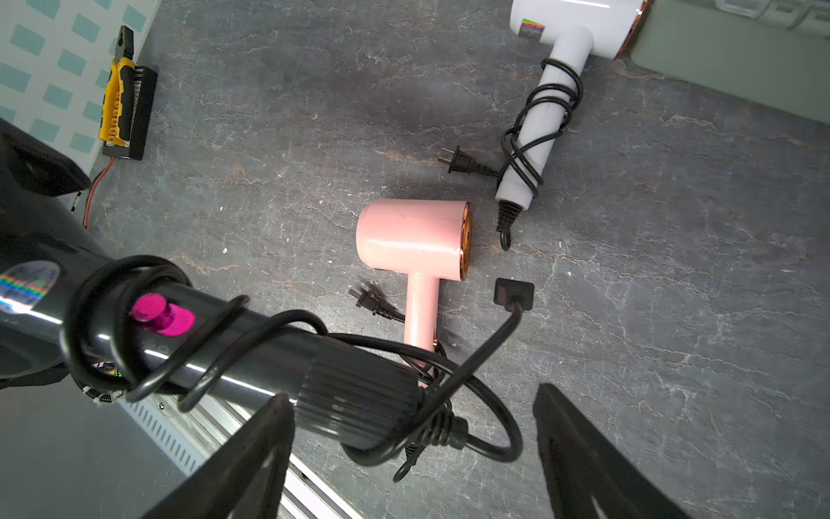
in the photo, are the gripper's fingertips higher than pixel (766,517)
yes
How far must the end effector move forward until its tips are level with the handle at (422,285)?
189 mm
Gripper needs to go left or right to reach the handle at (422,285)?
right
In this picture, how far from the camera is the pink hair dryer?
277 mm
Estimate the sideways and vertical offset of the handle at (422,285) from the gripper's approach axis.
12 mm to the right; 74 mm down
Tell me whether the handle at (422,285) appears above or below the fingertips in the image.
above
